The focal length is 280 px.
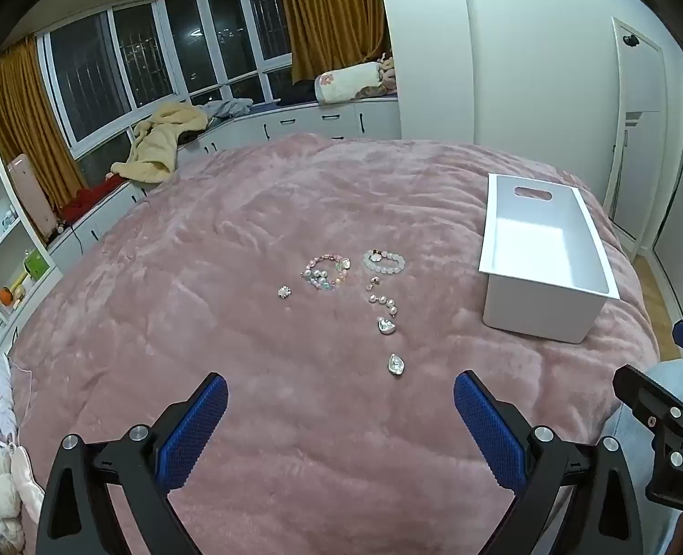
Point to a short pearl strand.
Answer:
[384,301]

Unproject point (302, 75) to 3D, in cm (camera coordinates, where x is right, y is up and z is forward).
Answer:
(-32.3, 174.9, 195.6)

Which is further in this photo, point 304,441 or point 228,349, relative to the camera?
point 228,349

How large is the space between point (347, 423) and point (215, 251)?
42.5cm

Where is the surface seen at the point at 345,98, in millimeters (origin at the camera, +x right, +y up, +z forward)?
(28, 1148, 1539)

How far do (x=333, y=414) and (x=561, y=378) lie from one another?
284 millimetres

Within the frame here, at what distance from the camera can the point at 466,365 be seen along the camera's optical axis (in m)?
0.303

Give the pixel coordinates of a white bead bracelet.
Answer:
(384, 262)

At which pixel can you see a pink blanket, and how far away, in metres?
(244, 237), 0.549 metres

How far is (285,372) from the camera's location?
34.9 centimetres

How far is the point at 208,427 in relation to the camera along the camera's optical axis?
0.082 metres

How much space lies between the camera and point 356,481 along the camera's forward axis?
0.786 feet

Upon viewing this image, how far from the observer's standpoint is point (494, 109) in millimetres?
1073

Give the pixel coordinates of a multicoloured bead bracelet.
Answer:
(327, 274)

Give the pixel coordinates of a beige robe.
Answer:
(162, 141)

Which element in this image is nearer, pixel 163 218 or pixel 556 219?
pixel 556 219

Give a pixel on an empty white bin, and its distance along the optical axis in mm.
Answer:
(546,260), 393 mm

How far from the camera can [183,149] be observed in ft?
5.267

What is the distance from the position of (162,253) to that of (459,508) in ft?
2.337

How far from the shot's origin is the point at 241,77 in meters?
2.216

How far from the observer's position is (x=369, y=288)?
1.413 feet

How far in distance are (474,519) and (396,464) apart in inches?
4.36
